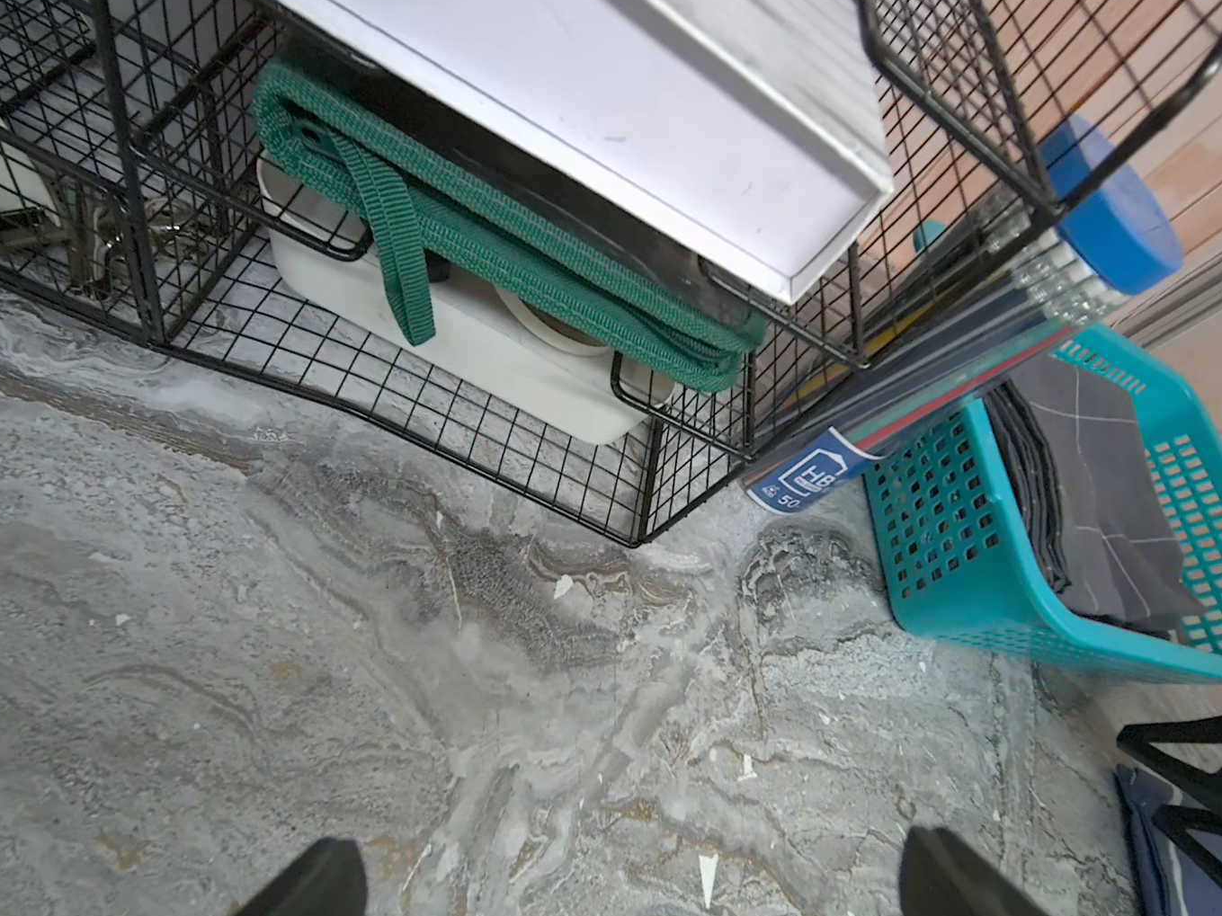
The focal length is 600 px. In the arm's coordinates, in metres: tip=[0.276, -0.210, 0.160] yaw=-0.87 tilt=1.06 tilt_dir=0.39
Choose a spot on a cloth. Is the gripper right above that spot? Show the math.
Cloth: at (590, 267)
Going straight down, the gripper lands at: (434, 859)
Gap right in the image ≈ 0.003 m
Gap up in the image ≈ 0.158 m
Image right, in the arm's axes = (cos(yaw), sin(yaw)) = (cos(-0.87), sin(-0.87)) = (0.645, -0.764)
Image up, in the arm's axes = (-sin(yaw), cos(yaw)) = (0.764, 0.645)
Move = gap right × image right + gap up × image up = 0.003 × (0.645, -0.764) + 0.158 × (0.764, 0.645) = (0.123, 0.100) m
New position = tip + move = (0.276, -0.210) + (0.123, 0.100) = (0.399, -0.110) m
Distance to move = √(0.123² + 0.100²) = 0.159 m
Lined up (within 0.02 m)? 0.159 ≥ 0.02, so no
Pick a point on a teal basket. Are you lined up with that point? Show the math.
Teal basket: at (967, 590)
Going straight down, the gripper lands at: (434, 859)
Gap right in the image ≈ 0.239 m
Gap up in the image ≈ 0.113 m
Image right, in the arm's axes = (cos(yaw), sin(yaw)) = (cos(-0.87), sin(-0.87)) = (0.645, -0.764)
Image up, in the arm's axes = (-sin(yaw), cos(yaw)) = (0.764, 0.645)
Move = gap right × image right + gap up × image up = 0.239 × (0.645, -0.764) + 0.113 × (0.764, 0.645) = (0.240, -0.110) m
New position = tip + move = (0.276, -0.210) + (0.240, -0.110) = (0.516, -0.320) m
Distance to move = √(0.240² + (-0.110)²) = 0.264 m
Lined up (within 0.02 m)? 0.264 ≥ 0.02, so no
